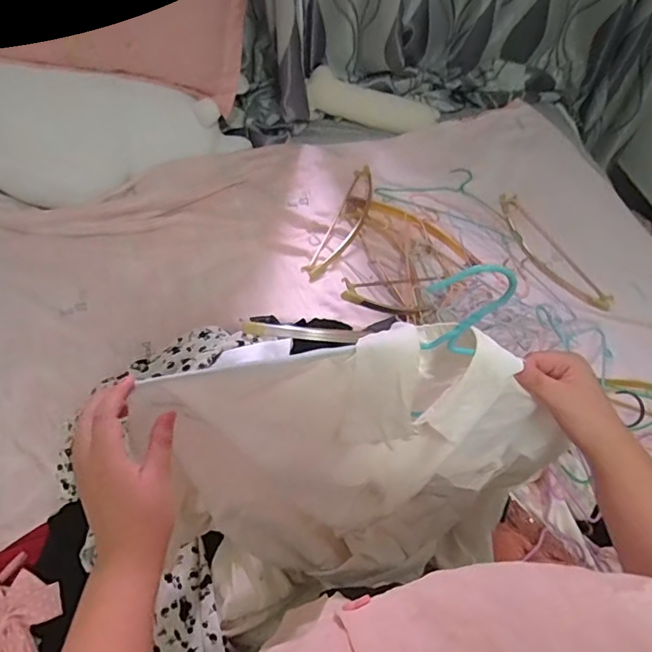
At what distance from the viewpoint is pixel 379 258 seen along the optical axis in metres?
1.164

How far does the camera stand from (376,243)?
3.888 ft

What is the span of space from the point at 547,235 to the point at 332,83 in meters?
0.680

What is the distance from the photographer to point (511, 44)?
1.412m

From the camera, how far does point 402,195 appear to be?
1272 mm

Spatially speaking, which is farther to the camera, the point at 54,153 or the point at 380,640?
the point at 54,153

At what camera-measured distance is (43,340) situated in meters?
1.011

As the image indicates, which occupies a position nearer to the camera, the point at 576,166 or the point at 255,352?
the point at 255,352

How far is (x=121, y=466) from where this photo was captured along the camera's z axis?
1.176ft

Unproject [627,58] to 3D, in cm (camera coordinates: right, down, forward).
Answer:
(83.4, -74.0, 141.7)

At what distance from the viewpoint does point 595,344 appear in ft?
3.380

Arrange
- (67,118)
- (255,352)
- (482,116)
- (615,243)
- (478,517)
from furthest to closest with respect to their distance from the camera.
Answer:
(482,116) → (615,243) → (67,118) → (255,352) → (478,517)

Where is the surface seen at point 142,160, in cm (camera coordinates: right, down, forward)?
(-41.1, -37.0, 114.4)

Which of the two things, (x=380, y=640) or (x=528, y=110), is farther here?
(x=528, y=110)

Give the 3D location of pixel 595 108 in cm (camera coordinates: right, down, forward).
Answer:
(82.1, -66.2, 156.0)

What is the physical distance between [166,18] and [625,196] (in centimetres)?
152.8

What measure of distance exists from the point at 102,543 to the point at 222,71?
1113 millimetres

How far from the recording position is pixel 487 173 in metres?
1.279

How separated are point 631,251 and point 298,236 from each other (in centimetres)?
75.3

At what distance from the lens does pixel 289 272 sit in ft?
3.741

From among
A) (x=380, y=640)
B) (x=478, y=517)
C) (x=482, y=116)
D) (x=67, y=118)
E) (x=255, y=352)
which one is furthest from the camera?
(x=482, y=116)

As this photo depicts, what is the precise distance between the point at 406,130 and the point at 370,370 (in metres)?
1.144
